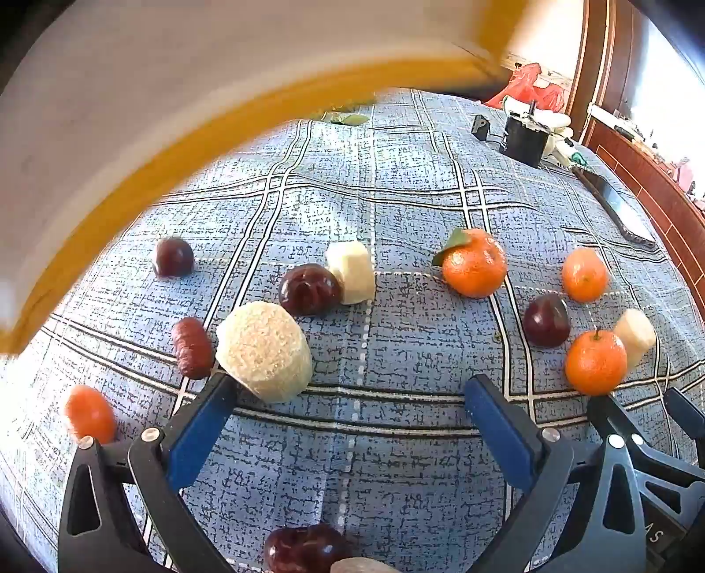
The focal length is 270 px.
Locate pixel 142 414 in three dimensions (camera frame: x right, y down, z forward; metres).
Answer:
(-0.103, 0.058, 0.094)

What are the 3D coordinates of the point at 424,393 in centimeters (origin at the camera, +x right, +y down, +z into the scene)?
(3.1, 4.1, 10.7)

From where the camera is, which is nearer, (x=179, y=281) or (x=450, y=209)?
(x=179, y=281)

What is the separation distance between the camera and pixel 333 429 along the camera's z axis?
0.099 meters

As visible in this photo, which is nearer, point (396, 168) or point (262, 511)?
point (262, 511)

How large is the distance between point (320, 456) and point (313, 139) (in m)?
0.274

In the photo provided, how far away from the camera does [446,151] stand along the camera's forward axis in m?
0.237

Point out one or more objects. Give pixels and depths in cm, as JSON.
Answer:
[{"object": "reddish date", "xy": [191, 348], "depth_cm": 10.4}, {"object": "blue plaid tablecloth", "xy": [396, 198], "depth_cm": 19.0}]

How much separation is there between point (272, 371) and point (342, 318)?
0.169ft

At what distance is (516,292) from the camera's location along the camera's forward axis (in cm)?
13.9

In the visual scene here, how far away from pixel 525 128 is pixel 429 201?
0.182 meters

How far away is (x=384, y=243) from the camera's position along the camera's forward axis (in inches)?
6.16

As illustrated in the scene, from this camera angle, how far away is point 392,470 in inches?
3.49

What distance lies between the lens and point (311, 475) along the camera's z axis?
8.7cm

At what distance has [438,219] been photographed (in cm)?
17.7

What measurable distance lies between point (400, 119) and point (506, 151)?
149 mm

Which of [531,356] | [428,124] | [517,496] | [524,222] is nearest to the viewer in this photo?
[517,496]

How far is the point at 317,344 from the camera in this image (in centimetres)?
12.1
